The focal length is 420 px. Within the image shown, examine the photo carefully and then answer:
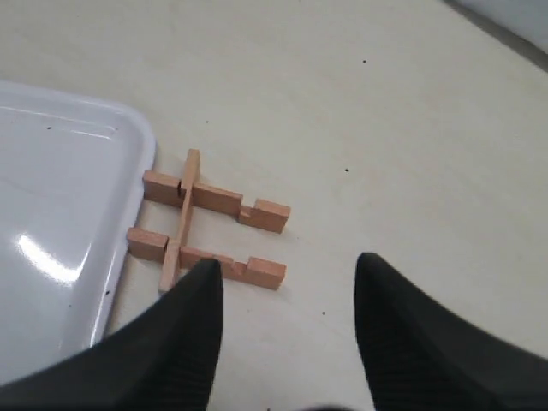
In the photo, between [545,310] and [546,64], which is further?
[546,64]

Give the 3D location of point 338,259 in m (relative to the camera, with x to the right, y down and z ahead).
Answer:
(0.038, 0.041, 0.242)

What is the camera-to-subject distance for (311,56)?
32.8cm

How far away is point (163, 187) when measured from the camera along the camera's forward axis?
0.23m

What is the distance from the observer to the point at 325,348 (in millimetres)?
223

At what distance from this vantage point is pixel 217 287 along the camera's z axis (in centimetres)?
10.8

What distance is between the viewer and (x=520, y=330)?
0.817 feet

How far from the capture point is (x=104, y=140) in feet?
0.81

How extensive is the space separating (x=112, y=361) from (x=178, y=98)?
0.771 feet

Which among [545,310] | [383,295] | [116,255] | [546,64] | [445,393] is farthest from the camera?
[546,64]

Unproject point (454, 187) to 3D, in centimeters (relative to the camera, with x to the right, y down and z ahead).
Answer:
(12.4, 0.0, 29.0)

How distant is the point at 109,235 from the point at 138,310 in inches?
1.62

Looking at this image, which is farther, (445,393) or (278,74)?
(278,74)

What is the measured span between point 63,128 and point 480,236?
26.6cm

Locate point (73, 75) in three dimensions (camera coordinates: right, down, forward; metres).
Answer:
(-0.129, -0.073, 0.276)

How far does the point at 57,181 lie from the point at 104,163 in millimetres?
26

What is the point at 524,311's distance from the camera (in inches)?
10.05

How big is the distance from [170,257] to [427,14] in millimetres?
315

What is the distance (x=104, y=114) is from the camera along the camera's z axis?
0.821 ft

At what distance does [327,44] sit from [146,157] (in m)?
0.18

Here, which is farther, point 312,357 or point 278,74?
point 278,74

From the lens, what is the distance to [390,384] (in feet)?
0.29

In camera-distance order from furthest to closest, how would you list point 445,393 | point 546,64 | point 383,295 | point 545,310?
point 546,64, point 545,310, point 383,295, point 445,393
